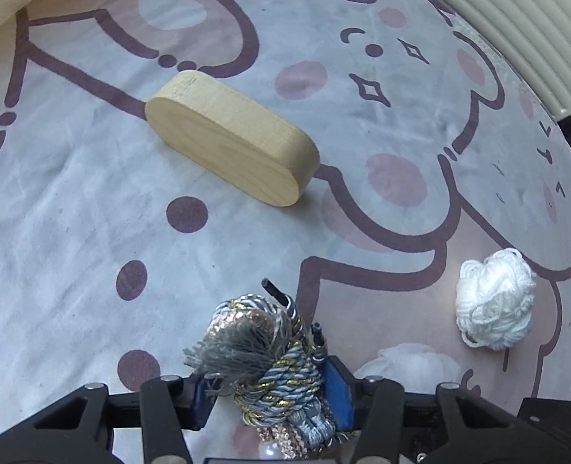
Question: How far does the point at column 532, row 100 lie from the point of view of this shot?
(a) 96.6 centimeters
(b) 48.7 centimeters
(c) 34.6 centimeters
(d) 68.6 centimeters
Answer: (c) 34.6 centimeters

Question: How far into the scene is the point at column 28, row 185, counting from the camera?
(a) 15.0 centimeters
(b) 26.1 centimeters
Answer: (a) 15.0 centimeters

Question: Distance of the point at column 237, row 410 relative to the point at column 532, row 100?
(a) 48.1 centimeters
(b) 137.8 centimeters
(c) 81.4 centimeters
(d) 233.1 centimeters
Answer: (a) 48.1 centimeters

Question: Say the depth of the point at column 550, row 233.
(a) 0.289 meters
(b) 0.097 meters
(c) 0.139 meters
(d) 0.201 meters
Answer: (a) 0.289 meters

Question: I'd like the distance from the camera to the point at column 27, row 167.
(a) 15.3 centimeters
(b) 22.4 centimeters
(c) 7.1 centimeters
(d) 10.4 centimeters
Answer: (a) 15.3 centimeters

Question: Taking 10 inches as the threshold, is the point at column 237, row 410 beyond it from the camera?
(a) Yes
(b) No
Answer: (b) No

